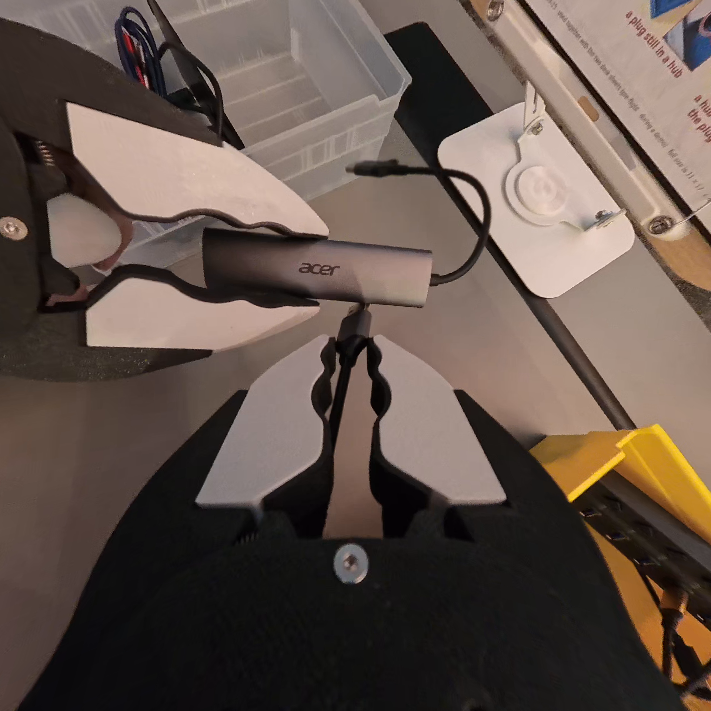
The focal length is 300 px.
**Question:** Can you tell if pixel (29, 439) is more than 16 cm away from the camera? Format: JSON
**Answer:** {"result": true}

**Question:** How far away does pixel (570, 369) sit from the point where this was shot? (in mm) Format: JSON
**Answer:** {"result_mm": 324}

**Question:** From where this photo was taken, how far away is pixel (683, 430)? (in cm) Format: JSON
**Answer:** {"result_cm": 32.4}

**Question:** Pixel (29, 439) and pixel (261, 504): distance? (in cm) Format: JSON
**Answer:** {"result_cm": 32.7}

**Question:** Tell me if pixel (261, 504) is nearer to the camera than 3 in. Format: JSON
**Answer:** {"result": true}

